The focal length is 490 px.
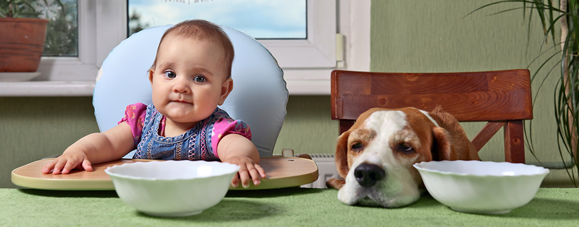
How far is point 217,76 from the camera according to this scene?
103 cm

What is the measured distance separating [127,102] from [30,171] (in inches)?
20.2

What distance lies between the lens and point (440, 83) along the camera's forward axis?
1193mm

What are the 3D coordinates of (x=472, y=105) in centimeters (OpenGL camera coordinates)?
(44, 2, -118)

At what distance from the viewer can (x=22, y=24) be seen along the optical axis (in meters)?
1.78

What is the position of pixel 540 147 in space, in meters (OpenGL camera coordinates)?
(0.89, -0.12, -1.74)

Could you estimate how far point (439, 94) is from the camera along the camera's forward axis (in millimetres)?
1188

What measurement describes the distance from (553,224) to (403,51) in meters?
1.25

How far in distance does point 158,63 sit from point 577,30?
109 cm

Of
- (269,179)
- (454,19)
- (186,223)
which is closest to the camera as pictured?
(186,223)

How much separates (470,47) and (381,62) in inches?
12.2

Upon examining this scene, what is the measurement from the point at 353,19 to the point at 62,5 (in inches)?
45.3

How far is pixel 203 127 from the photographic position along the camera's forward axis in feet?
3.58

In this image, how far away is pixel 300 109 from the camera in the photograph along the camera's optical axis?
1.80 m

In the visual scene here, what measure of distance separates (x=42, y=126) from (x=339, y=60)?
1.14 meters

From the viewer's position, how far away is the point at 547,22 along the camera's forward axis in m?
1.71

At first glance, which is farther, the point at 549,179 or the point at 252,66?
the point at 549,179

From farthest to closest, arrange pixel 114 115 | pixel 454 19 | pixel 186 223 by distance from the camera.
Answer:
pixel 454 19 → pixel 114 115 → pixel 186 223

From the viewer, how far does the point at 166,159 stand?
1.09 meters

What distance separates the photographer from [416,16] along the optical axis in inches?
67.6

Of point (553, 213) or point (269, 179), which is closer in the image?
point (553, 213)

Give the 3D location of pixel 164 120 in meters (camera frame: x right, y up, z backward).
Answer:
(-0.29, -0.02, -1.13)

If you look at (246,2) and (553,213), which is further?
(246,2)
